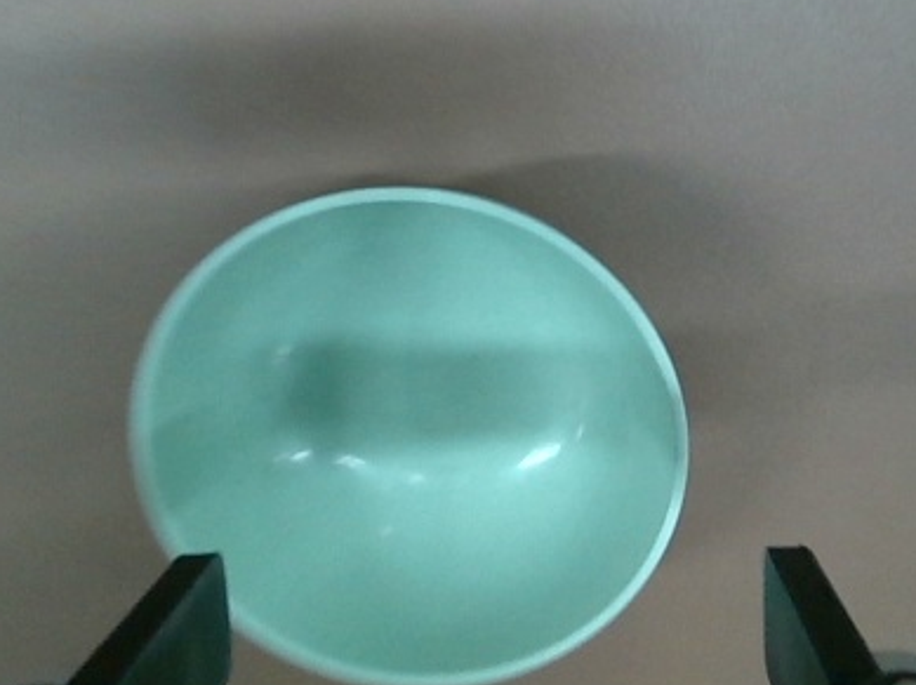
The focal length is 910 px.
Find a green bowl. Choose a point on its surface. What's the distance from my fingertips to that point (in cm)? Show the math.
Where the fingertips would meet: at (499, 561), depth ~ 16.4 cm
Green bowl: at (408, 403), depth ~ 27.7 cm
Forward = object depth - fingertip depth = 27.7 - 16.4 = 11.3 cm
Right of the fingertips ~ -3.5 cm
Down from the fingertips ~ -0.7 cm
Total distance = sqrt(forward**2 + right**2 + down**2) = sqrt(11.3**2 + (-3.5)**2 + (-0.7)**2) = 11.9 cm
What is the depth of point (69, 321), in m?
0.273
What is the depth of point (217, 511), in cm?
25.7
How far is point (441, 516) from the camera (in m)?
0.279
